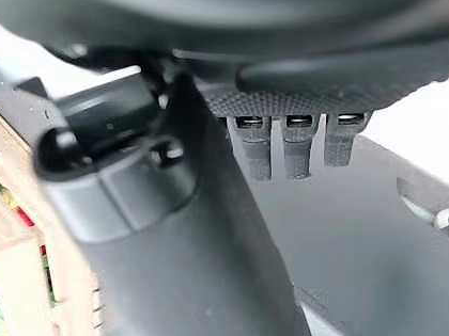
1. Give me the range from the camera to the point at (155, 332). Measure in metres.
roughly 0.071 metres
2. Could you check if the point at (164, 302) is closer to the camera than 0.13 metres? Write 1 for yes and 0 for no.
1
